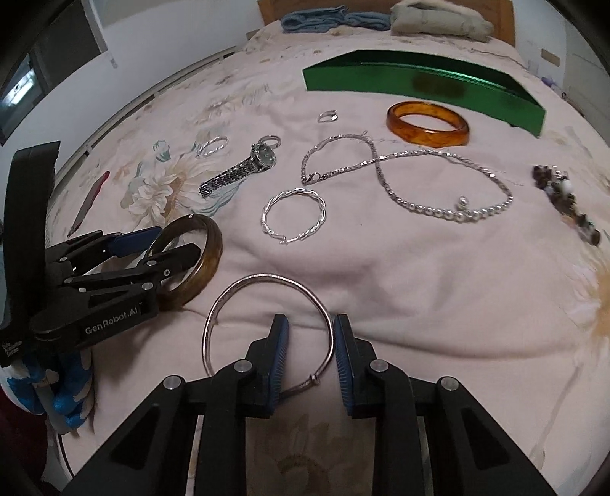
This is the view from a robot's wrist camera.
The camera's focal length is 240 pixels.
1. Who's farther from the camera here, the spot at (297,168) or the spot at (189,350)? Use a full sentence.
Of the spot at (297,168) and the spot at (189,350), the one farther from the camera is the spot at (297,168).
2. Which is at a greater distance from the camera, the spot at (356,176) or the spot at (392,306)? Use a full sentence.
Measured from the camera, the farther of the spot at (356,176) and the spot at (392,306) is the spot at (356,176).
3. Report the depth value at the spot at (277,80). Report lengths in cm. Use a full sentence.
Relative to the camera, the spot at (277,80) sits at a depth of 32.3 cm.
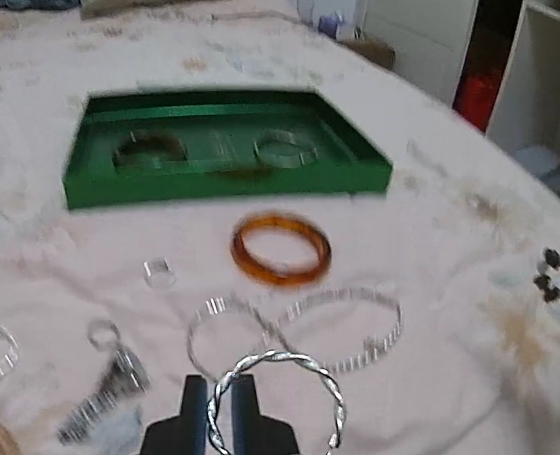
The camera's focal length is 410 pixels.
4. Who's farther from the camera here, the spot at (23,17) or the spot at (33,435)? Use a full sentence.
Of the spot at (23,17) and the spot at (33,435), the one farther from the camera is the spot at (23,17).
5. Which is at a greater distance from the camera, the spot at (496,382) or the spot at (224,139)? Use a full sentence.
Measured from the camera, the farther of the spot at (496,382) and the spot at (224,139) is the spot at (224,139).
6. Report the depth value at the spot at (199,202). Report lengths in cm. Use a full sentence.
Relative to the camera, the spot at (199,202) sits at a depth of 34.7 cm.
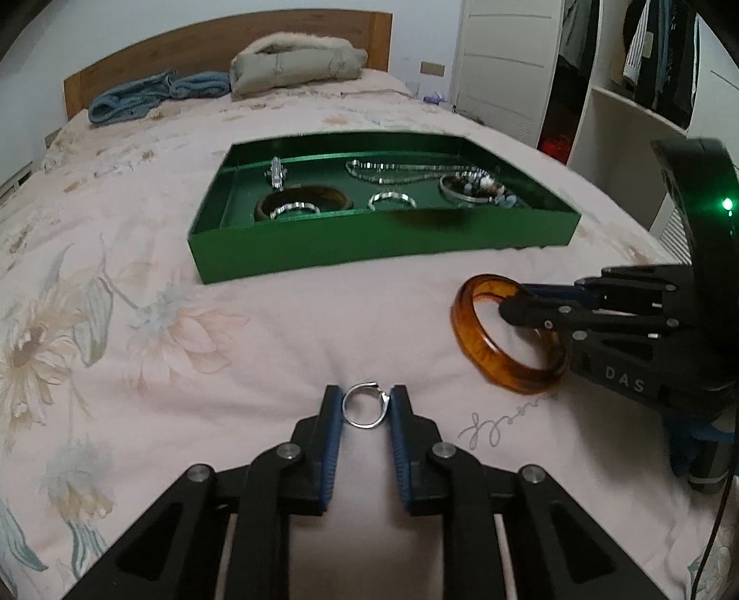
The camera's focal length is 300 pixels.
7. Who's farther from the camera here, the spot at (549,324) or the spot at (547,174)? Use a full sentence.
Of the spot at (549,324) and the spot at (547,174), the one farther from the camera is the spot at (547,174).
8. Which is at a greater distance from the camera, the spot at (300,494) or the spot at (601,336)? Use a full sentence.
Measured from the camera, the farther of the spot at (300,494) and the spot at (601,336) is the spot at (601,336).
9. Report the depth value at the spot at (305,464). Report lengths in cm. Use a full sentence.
Relative to the camera, the spot at (305,464) sits at a depth of 7.1 cm.
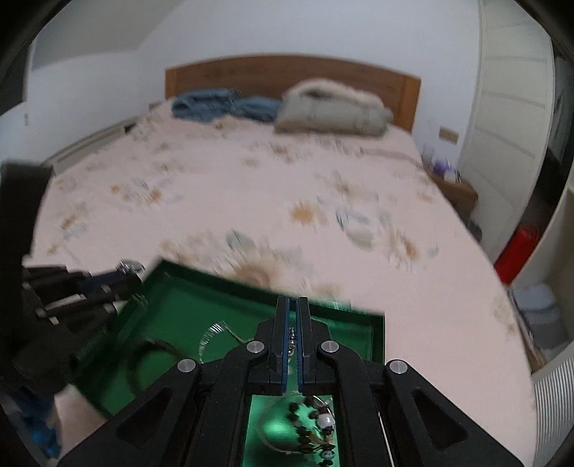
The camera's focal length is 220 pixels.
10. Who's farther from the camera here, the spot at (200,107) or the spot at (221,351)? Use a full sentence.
Of the spot at (200,107) and the spot at (221,351), the one farther from the camera is the spot at (200,107).
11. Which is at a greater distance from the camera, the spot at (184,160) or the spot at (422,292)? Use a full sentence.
Measured from the camera, the farther of the spot at (184,160) and the spot at (422,292) is the spot at (184,160).
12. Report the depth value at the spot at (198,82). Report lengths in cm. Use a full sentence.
Relative to the camera, the spot at (198,82) sits at a depth of 121.2 cm.
